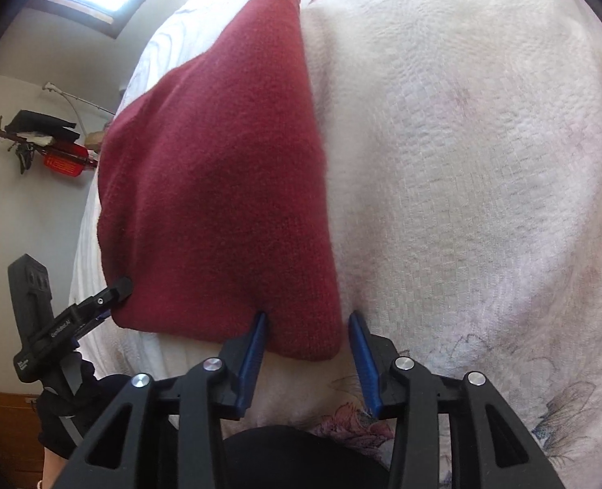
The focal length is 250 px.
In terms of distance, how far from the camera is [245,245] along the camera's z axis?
0.11 meters

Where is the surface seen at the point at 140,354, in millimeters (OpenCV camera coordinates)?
(-218, 145, 262)

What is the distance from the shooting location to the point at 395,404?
5.9cm

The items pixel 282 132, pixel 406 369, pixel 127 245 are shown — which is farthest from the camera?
pixel 127 245

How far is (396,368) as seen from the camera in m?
0.07

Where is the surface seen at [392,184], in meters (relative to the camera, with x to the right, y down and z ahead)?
(0.044, -0.029, 0.112)

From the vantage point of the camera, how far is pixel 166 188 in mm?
139

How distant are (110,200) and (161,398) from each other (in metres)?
0.18

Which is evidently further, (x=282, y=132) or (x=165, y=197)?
(x=165, y=197)

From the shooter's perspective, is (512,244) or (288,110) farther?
(288,110)

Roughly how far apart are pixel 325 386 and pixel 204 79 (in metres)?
0.21

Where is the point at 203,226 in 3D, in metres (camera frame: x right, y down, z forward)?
(-0.052, -0.010, 0.125)

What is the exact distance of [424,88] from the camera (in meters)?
0.10

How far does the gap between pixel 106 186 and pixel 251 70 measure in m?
0.17

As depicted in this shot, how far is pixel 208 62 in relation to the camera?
138mm

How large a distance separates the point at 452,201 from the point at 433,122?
42 mm

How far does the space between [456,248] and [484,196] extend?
0.088ft

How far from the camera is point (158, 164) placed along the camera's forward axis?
148 millimetres

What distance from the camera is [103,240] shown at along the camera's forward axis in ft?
0.56

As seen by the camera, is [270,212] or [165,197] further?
[165,197]

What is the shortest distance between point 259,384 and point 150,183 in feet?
0.52

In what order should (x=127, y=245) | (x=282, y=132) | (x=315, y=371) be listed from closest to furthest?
1. (x=282, y=132)
2. (x=315, y=371)
3. (x=127, y=245)

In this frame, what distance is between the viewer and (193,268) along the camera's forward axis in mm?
134
